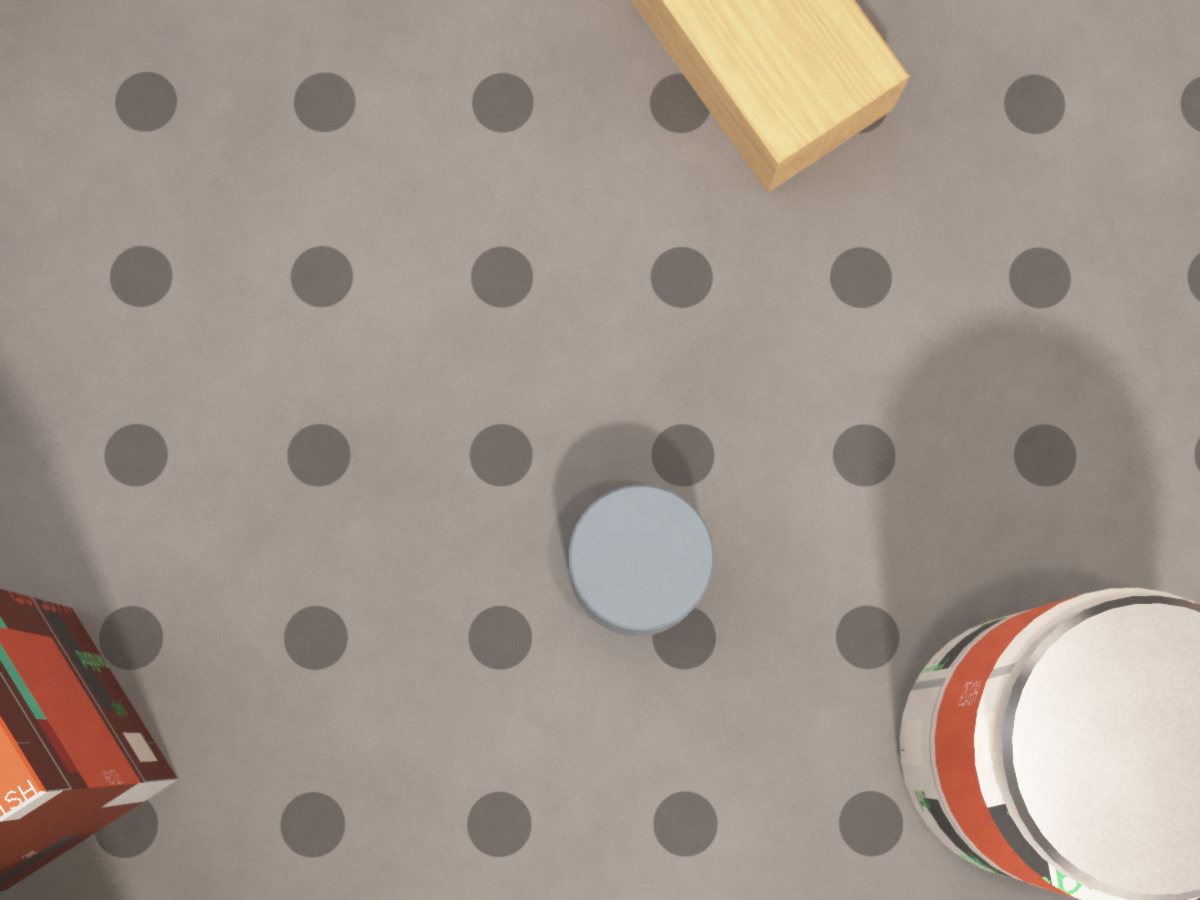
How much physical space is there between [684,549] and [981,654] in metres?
0.10

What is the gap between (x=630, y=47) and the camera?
26.09 inches

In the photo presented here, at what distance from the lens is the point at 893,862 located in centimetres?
63.0

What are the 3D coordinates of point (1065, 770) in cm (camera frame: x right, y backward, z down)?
(10.7, -49.3, 7.4)

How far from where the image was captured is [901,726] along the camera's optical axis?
62.9 cm

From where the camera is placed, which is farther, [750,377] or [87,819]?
[750,377]

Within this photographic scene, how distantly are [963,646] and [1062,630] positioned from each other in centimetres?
9.3

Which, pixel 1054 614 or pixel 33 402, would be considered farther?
pixel 33 402

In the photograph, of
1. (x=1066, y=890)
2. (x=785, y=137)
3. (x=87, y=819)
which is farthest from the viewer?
(x=785, y=137)

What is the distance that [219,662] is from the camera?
63.5 cm

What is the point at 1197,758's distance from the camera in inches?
19.43

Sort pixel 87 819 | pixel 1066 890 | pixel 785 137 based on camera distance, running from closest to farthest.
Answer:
pixel 1066 890 < pixel 87 819 < pixel 785 137

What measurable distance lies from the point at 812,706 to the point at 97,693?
20.8 centimetres

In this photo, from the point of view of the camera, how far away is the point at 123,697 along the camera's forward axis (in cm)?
62.6

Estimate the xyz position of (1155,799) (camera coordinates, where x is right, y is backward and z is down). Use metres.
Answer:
(0.128, -0.492, 0.081)

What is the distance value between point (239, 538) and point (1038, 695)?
10.12 inches

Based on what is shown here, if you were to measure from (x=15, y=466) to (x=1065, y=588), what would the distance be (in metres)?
0.32

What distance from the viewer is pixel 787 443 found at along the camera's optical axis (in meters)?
0.65

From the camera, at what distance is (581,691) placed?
2.086ft

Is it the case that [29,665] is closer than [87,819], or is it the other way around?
[29,665]

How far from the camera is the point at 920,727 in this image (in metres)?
0.59

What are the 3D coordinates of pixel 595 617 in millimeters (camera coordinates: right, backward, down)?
(-1, -620, 49)

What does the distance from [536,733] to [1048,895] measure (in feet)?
0.52
